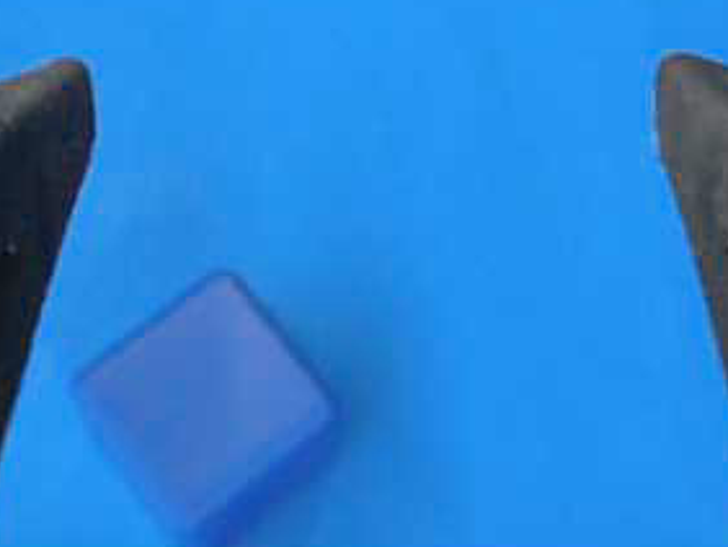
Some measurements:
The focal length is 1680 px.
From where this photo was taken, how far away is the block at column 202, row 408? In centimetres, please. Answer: 32.7 cm
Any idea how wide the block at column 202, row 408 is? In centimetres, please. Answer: 4.0 cm
